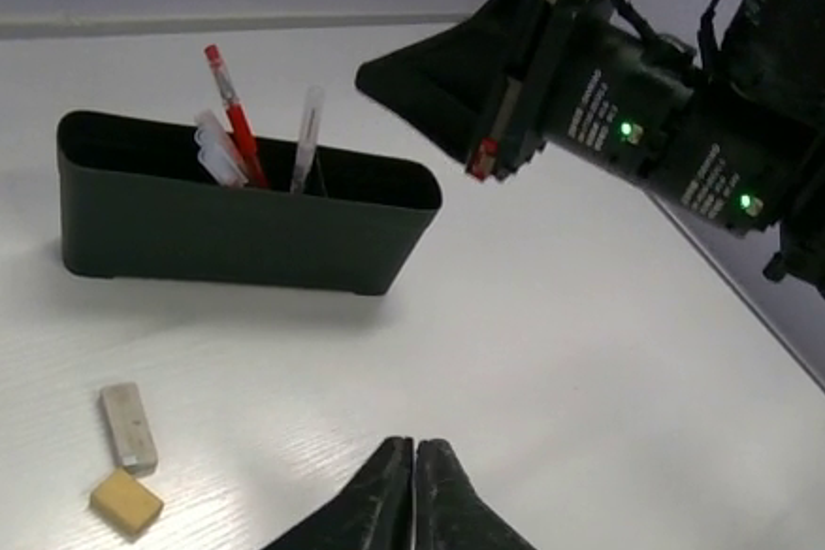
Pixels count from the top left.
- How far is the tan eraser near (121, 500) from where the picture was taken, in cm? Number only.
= 39.3
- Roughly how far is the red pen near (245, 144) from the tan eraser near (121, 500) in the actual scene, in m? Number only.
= 0.226
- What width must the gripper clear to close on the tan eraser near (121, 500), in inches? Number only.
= 1.3
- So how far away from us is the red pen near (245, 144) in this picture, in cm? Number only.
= 45.8
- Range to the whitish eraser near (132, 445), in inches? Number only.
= 16.3
